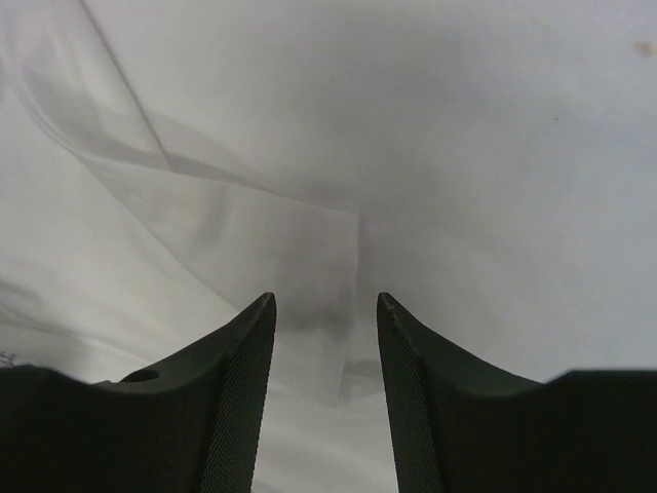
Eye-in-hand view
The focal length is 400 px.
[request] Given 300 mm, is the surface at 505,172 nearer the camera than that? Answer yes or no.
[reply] Yes.
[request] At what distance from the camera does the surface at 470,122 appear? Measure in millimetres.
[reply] 137 mm.
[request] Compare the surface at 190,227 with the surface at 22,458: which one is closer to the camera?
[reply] The surface at 22,458.
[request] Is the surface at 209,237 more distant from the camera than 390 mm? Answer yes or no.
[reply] No.
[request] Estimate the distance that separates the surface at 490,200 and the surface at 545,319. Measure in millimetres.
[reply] 53 mm.
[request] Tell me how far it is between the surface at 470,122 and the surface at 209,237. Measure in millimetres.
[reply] 114 mm.
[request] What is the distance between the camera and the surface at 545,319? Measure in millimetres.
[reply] 154 mm.
